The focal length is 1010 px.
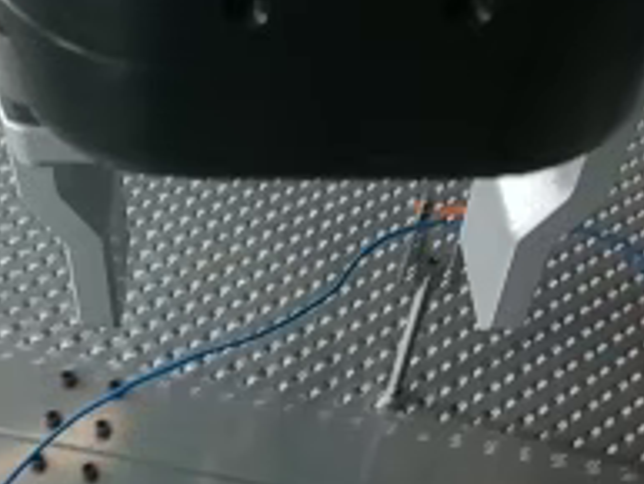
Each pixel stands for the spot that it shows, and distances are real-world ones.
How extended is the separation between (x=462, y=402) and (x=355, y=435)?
0.07m

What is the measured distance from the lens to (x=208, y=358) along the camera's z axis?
24.90 inches

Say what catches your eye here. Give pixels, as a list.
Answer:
- blue cable [238, 342]

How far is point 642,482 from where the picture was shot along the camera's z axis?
24.13 inches

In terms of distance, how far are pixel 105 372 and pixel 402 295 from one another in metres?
0.21

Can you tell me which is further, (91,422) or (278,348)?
(278,348)

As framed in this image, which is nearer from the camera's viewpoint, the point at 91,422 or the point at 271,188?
the point at 91,422

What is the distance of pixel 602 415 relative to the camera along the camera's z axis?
0.64 meters

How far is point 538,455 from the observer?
0.62m

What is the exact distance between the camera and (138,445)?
0.58 m

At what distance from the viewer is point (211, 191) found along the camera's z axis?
2.435 ft

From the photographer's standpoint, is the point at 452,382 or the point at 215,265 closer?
the point at 452,382

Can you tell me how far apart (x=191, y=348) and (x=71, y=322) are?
0.262 ft

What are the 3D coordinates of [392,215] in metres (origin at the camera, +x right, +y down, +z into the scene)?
(0.051, -0.019, 0.748)

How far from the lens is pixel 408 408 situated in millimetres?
627

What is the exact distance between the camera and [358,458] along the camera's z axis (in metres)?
0.60

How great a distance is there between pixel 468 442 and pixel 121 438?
0.21m

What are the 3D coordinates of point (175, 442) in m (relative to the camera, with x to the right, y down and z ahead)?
(-0.086, 0.117, 0.587)
